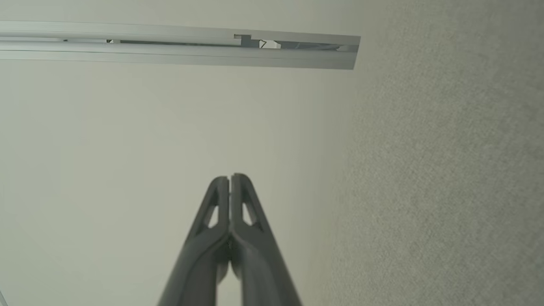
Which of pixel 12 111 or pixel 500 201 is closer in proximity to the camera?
pixel 500 201

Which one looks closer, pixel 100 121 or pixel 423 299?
pixel 423 299

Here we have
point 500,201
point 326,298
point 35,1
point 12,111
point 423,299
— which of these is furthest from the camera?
point 12,111

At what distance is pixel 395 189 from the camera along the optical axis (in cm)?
26.2

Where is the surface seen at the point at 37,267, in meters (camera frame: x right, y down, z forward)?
(-0.674, 0.333, 0.827)

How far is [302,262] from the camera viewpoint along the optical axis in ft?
3.066

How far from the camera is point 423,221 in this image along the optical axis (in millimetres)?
225

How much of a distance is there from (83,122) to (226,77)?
33.5 cm

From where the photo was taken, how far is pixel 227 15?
0.624 m

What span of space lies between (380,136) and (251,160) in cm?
49.7

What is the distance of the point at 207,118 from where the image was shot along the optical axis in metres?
0.707

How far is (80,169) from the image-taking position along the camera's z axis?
28.14 inches

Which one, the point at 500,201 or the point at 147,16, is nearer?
the point at 500,201

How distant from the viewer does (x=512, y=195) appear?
6.40 inches

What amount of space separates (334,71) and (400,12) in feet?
1.394

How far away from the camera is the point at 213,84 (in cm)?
67.5

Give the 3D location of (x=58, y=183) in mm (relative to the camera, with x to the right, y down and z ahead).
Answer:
(-524, 75, 721)

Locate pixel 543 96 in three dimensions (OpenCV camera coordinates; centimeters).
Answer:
(11.5, -2.4, 14.9)

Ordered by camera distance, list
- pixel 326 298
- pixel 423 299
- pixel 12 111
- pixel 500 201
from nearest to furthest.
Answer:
pixel 500 201 → pixel 423 299 → pixel 326 298 → pixel 12 111

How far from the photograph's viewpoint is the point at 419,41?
0.246 m

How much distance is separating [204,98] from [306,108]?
22.4 cm

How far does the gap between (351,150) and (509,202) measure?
20.8 centimetres

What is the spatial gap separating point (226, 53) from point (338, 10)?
232 millimetres
